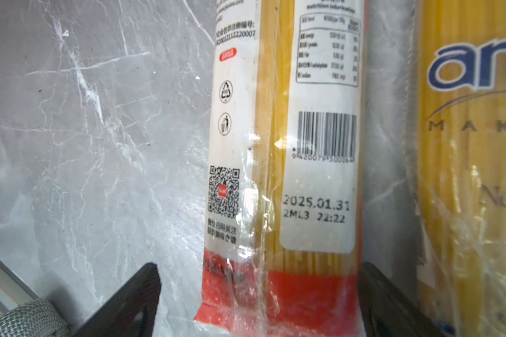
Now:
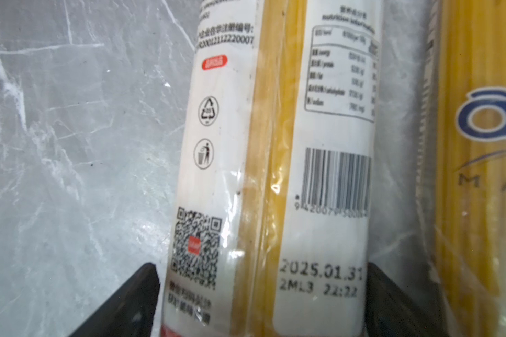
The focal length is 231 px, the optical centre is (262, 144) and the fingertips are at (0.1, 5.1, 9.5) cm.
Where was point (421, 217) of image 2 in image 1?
[408, 164]
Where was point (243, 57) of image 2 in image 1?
[248, 47]
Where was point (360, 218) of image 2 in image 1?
[346, 163]
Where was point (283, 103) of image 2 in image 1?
[281, 79]
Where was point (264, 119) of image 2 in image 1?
[266, 93]
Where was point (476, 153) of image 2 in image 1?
[442, 102]
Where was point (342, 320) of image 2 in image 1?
[334, 239]
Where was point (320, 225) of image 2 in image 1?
[312, 169]
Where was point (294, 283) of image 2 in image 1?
[294, 212]
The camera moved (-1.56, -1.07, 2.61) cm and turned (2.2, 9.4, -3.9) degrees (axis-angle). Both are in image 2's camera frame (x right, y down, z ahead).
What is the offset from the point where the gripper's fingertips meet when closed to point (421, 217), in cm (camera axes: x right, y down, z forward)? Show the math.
In image 1: (408, 164)
Lens distortion: small
With the camera's turn undone = (408, 164) rotated by (-2.2, -9.4, 3.9) degrees = (358, 179)
Disparity in x = 358 - 421 = -63 px
Pixels from centre = 358 - 262 = 96 px
Depth = (focal length · move right - pixels from centre · move ahead) / disparity = (231 · (-1.56) - 96 · 2.61) / (-63) = (-360.36 - 250.56) / (-63) = -610.92 / (-63) = 9.7 cm
Right of the camera ≈ 6.7 cm
Down from the camera ≈ 2.8 cm
Offset = (right, down, depth) - fingertips = (6.7, 2.8, 9.7) - (0.1, 5.1, 9.5) = (6.6, -2.3, 0.2) cm
Between the fingers? no
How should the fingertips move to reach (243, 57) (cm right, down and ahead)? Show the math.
In image 1: (248, 47)
Lens distortion: small
With the camera's turn undone = (248, 47) rotated by (-2.2, -9.4, 3.9) degrees = (216, 53)
Disparity in x = 216 - 243 = -27 px
Pixels from centre = 216 - 262 = -46 px
Depth = (focal length · move right - pixels from centre · move ahead) / disparity = (231 · (-1.56) - (-46) · 2.61) / (-27) = (-360.36 - (-120.06)) / (-27) = -240.3 / (-27) = 8.9 cm
Right of the camera ≈ -0.7 cm
Down from the camera ≈ -3.1 cm
Offset = (right, down, depth) - fingertips = (-0.7, -3.1, 8.9) - (0.1, 5.1, 9.5) = (-0.8, -8.2, -0.6) cm
Between the fingers? no
